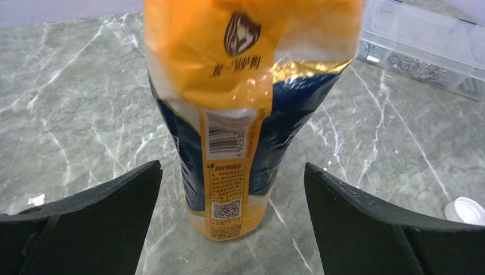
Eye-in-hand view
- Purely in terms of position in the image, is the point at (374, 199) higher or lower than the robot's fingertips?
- In the image, the point at (374, 199) appears lower than the robot's fingertips.
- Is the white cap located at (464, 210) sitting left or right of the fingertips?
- Right, as far as I can tell.
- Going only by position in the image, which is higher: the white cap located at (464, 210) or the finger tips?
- The finger tips are higher in the image.
